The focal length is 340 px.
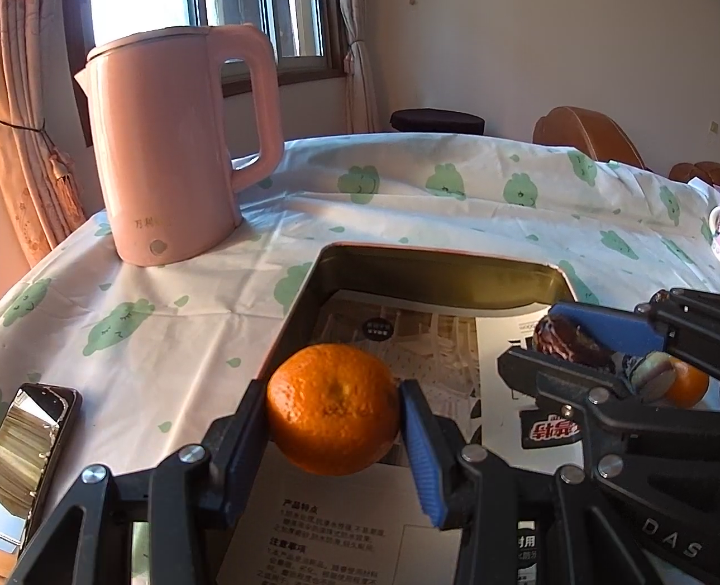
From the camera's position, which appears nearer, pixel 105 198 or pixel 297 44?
pixel 105 198

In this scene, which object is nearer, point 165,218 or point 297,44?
point 165,218

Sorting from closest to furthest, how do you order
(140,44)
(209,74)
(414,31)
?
(140,44), (209,74), (414,31)

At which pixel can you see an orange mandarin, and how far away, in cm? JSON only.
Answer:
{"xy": [332, 406], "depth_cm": 9.6}

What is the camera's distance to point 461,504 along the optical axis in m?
0.064

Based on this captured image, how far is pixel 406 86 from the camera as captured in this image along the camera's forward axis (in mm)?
2170

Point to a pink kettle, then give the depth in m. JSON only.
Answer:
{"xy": [176, 143], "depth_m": 0.237}

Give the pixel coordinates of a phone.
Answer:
(17,470)

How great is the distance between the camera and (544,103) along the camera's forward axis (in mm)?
1875

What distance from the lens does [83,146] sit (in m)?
0.647

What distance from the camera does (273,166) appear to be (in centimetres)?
31.6

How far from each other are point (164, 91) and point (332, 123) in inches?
77.71

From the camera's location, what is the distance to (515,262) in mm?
188

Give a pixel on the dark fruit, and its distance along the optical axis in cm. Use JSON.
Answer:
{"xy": [564, 342], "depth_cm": 11.0}

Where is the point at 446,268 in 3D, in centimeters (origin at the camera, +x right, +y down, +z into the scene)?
(5.2, -1.5, 20.2)

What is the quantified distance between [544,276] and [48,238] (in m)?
0.907

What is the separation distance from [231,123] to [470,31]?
70.84 inches

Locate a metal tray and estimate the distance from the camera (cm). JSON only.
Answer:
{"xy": [433, 264], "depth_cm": 20.2}

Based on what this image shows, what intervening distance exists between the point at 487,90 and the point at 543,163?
216.7 cm

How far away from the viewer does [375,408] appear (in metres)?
0.099

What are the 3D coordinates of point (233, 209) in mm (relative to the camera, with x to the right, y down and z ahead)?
(-126, -85, 320)

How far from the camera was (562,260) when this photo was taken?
0.858 feet
